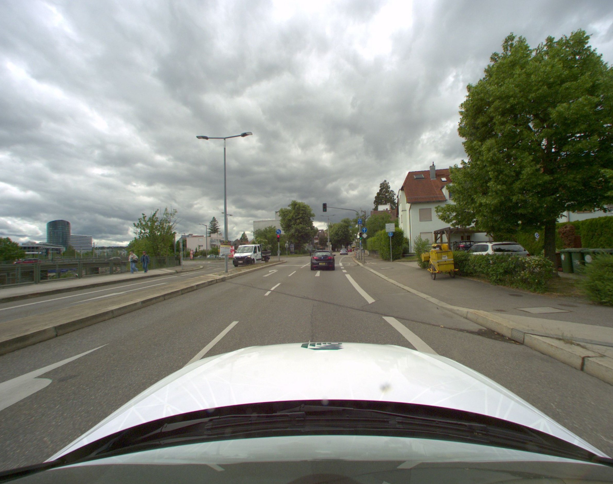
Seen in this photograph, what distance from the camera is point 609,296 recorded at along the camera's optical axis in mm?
4901

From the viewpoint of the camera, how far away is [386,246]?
76.2ft

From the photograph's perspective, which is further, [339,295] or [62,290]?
[62,290]

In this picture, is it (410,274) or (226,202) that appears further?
(226,202)

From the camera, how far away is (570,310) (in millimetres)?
4894

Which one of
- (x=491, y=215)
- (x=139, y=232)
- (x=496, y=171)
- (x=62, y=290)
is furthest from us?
(x=139, y=232)

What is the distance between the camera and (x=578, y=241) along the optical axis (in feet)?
51.1

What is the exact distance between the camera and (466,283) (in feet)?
29.3

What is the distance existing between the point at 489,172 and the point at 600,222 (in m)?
13.8

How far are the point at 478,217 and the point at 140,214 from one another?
93.4 ft

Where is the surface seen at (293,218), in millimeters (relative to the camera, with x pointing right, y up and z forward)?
(-3376, 6206, 67692)

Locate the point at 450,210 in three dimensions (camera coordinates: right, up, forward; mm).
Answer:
(5498, 1199, 9326)

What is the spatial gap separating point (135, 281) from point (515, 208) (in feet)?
61.3

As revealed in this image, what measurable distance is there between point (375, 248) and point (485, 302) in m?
25.2

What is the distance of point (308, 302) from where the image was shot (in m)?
7.32

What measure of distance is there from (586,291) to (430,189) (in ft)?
87.4

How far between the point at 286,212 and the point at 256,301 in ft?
209

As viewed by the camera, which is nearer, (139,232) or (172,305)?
(172,305)

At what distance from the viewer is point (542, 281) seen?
6794 millimetres

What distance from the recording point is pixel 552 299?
598 centimetres

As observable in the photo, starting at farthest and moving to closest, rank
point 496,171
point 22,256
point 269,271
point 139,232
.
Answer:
point 22,256, point 139,232, point 269,271, point 496,171

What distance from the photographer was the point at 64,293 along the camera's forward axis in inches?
464

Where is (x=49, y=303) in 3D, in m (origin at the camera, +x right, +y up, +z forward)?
(-8.81, -2.11, 9.05)
